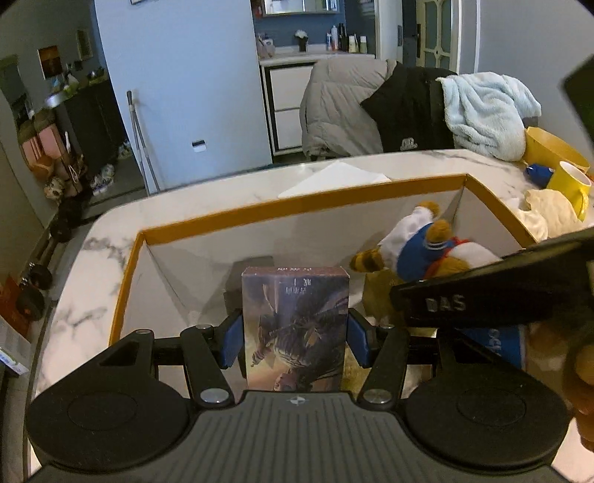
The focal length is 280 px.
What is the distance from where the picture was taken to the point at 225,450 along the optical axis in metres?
0.04

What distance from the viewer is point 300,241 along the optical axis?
20.7 cm

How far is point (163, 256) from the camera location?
18.8 cm

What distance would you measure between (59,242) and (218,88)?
150.6 cm

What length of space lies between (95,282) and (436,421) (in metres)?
0.38

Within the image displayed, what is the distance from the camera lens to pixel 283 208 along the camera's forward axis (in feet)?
0.61

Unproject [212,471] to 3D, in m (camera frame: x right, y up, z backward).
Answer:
(-0.016, -0.039, -0.038)

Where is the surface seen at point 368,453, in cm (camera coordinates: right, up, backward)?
(1.4, -3.8, -4.3)

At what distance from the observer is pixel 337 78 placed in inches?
25.67

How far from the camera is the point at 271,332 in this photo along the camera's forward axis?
0.414ft

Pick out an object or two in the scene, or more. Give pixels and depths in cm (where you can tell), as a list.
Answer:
- marble table (74, 297): 26.9 cm
- yellow mug (572, 184)
- plush toy (420, 252)
- illustrated box (295, 327): 12.6 cm
- orange-rimmed bin (297, 206): 18.6 cm

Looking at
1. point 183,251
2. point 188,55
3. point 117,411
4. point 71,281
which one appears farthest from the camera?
point 188,55

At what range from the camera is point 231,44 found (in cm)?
100.3

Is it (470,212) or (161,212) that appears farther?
(161,212)

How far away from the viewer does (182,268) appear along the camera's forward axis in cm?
20.1

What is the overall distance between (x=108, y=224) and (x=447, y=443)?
47.7 cm

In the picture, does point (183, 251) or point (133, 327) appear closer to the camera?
point (133, 327)

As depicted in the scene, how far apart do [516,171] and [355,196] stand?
0.46m
